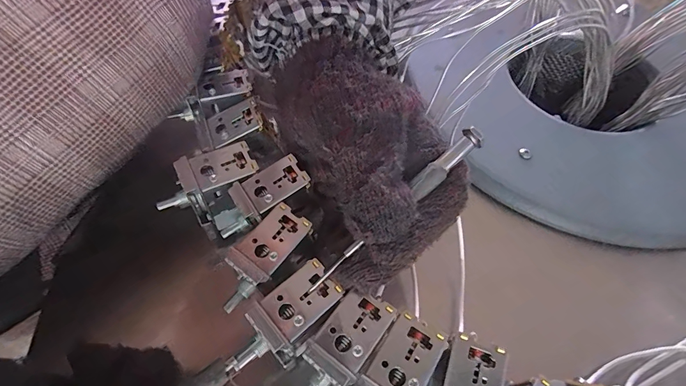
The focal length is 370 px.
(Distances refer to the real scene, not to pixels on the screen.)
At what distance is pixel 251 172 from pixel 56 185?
0.287 feet

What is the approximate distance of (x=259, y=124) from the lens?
0.691 ft

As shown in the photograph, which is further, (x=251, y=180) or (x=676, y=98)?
(x=676, y=98)

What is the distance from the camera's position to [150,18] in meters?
0.178

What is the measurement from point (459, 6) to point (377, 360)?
0.726ft

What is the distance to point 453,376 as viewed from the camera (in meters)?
0.148

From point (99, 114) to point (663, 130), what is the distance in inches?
15.06

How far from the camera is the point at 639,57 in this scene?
337mm

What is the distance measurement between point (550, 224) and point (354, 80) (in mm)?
170

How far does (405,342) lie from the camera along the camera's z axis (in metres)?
0.152

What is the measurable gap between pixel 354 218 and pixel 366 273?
0.024 m

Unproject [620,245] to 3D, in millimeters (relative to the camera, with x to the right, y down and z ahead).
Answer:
(181, 34, 243)

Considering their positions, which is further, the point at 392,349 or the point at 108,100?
the point at 108,100

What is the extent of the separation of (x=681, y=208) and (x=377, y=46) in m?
0.233

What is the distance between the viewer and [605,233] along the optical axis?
0.242m

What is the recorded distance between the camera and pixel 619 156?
0.275 meters

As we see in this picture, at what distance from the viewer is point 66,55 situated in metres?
0.159

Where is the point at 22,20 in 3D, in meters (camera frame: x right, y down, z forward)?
(-0.129, -0.069, 0.149)

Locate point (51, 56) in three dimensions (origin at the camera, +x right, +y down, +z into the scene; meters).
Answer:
(-0.123, -0.057, 0.156)

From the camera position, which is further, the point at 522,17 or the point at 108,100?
the point at 522,17

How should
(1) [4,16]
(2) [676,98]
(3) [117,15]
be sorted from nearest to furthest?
1. (1) [4,16]
2. (3) [117,15]
3. (2) [676,98]

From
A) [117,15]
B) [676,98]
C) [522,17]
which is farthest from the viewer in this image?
[522,17]

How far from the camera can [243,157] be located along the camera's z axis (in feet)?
0.656
